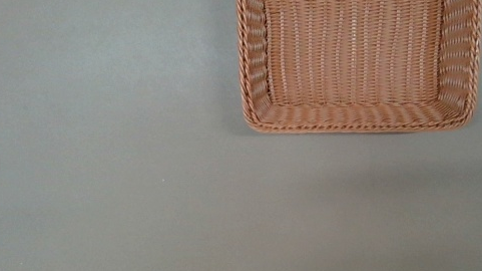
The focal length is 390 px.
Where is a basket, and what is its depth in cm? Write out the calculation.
Position in the image: (357, 41)
Edges: (238, 42), (479, 42)
Size in pixels = 479 − 238 = 241 px
True size ≈ 34.3 cm
Depth = focal length × true size ÷ size in pixels = 390 × 34.3 ÷ 241 = 55.5 cm
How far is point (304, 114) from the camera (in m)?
0.609
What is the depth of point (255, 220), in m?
0.671
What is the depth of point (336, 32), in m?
0.605
